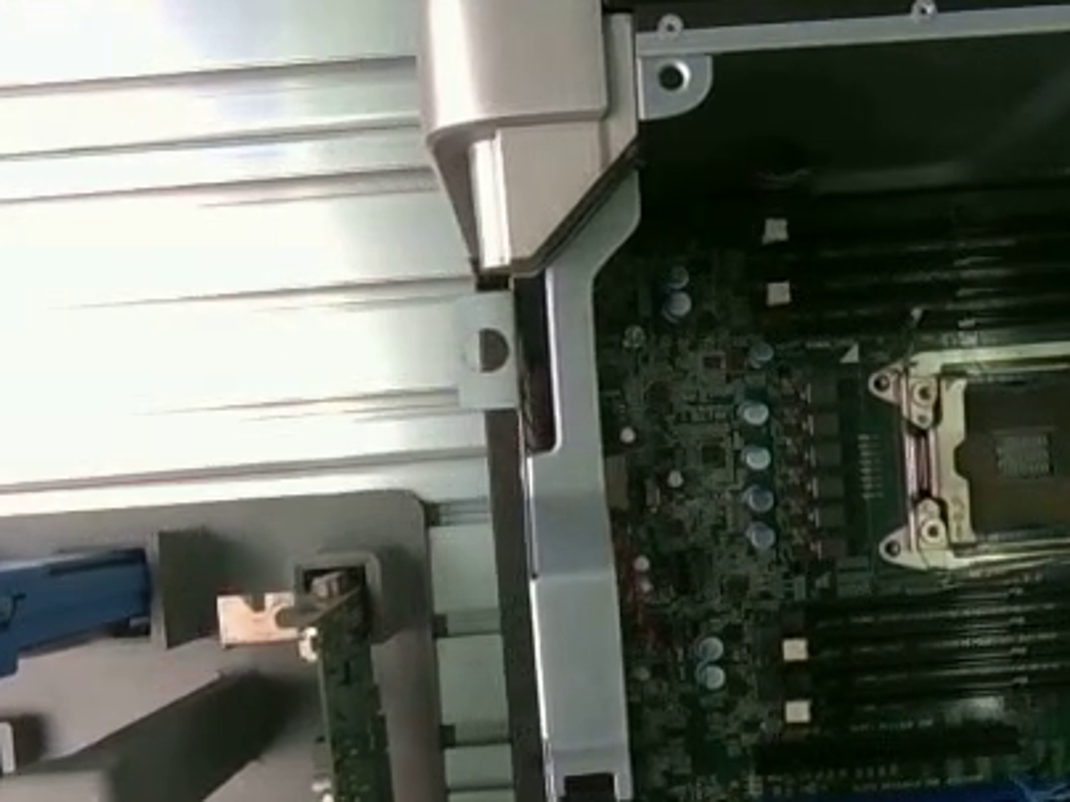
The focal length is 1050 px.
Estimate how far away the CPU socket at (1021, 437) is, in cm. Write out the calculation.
Actual size: about 7.4 cm
Endpoints: (1015, 344), (1029, 561)
Size in the image = sqrt((1029 - 1015)^2 + (561 - 344)^2) = 217 px
Distance = focal length * actual size / size in the image = 1050 * 7.4 / 217 = 35.8 cm
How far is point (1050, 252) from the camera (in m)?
0.35
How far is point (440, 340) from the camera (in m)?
0.37
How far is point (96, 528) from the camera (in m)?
0.37
